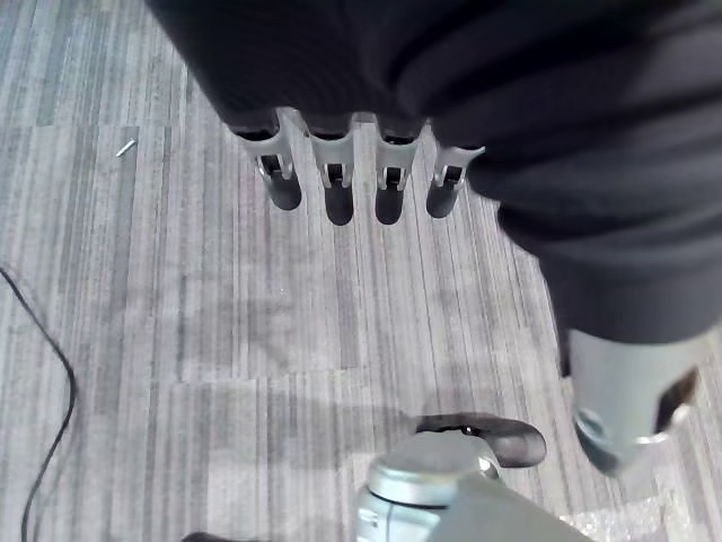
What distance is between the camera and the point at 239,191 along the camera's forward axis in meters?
0.639

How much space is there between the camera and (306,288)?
0.605 meters

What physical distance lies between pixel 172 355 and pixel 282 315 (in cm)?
17.9

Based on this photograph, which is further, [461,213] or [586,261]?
[461,213]

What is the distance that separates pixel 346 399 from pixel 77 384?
0.409 meters

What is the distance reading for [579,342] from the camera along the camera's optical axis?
0.391 ft

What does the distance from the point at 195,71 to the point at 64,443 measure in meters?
0.661

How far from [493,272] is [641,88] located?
66.5 cm

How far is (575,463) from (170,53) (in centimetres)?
106.6

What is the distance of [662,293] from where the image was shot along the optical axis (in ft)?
0.223

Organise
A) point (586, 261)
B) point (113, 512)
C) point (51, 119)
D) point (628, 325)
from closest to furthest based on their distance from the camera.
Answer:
point (586, 261)
point (628, 325)
point (113, 512)
point (51, 119)

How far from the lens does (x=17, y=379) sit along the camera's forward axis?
52.1 cm

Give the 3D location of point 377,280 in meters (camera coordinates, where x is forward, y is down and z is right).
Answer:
(0.628, -0.019, 0.014)

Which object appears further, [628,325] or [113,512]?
[113,512]

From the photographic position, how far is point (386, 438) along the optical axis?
56.8 centimetres

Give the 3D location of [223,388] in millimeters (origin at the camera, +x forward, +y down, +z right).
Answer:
(550, 153, -227)

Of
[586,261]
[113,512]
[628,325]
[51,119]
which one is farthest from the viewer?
[51,119]

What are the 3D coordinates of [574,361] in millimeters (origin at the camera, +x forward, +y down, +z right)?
(130, 26, 75)

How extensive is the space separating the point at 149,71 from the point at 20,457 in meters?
0.686

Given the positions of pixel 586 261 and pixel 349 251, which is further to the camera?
pixel 349 251

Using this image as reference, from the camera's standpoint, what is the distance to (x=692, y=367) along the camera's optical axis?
0.111m

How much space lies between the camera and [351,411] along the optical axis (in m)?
0.570

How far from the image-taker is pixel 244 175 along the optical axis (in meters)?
0.647
